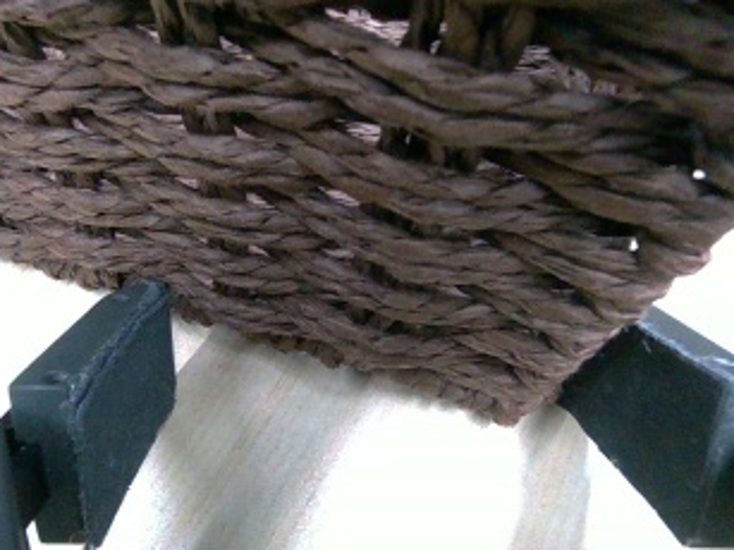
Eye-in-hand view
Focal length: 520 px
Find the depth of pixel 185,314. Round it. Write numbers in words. four inches
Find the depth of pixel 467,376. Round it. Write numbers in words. three inches
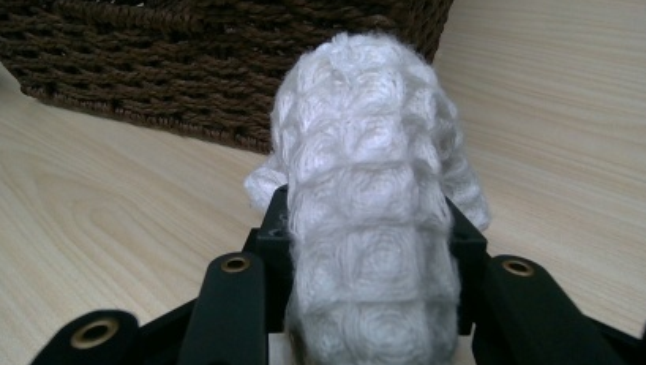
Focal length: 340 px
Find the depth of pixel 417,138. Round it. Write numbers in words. three inches
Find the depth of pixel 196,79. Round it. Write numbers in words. seven inches
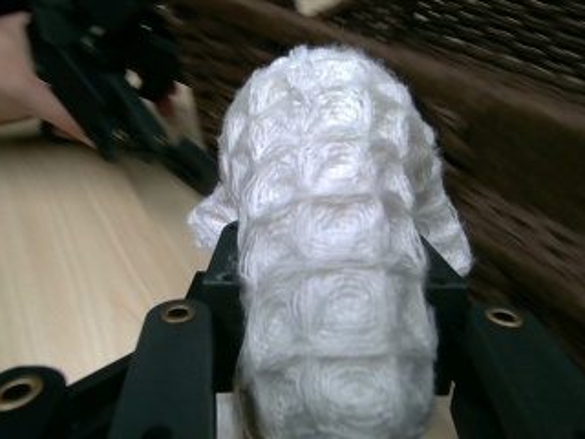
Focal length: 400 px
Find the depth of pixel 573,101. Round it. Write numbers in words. twelve inches
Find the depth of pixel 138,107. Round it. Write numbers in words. eight inches
